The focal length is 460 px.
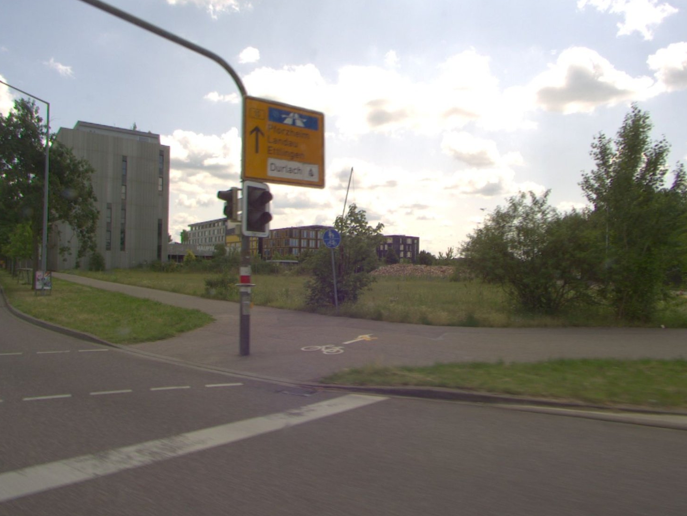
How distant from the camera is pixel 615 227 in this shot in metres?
14.3

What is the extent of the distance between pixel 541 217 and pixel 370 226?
228 inches

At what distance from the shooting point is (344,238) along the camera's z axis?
51.5 ft

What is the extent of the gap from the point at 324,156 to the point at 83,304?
12693mm

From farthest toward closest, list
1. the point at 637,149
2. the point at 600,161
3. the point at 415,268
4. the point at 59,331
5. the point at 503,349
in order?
the point at 415,268 → the point at 600,161 → the point at 637,149 → the point at 59,331 → the point at 503,349

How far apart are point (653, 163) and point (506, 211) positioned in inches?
183

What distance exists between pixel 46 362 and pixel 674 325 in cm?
1567

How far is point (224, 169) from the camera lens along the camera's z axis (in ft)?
28.1

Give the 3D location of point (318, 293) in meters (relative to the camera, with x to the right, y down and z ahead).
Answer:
(-0.86, 1.21, 16.19)

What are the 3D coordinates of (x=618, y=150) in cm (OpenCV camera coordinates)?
(878, -331, 1450)

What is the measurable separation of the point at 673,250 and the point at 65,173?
30.8 metres

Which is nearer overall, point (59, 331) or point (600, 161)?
point (59, 331)

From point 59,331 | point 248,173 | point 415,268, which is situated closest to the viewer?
point 248,173

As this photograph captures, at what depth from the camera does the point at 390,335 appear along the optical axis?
36.5ft

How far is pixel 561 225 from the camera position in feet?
44.2

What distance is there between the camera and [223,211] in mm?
8611

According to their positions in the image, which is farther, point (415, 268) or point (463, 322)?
point (415, 268)

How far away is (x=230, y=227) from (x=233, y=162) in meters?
1.59

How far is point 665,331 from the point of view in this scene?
1257 centimetres

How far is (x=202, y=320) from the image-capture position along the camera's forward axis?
13.1 metres

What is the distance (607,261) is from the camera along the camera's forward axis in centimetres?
1295

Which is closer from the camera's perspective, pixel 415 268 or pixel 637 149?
pixel 637 149

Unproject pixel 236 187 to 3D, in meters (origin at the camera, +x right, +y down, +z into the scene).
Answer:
(-2.02, -1.27, 8.74)
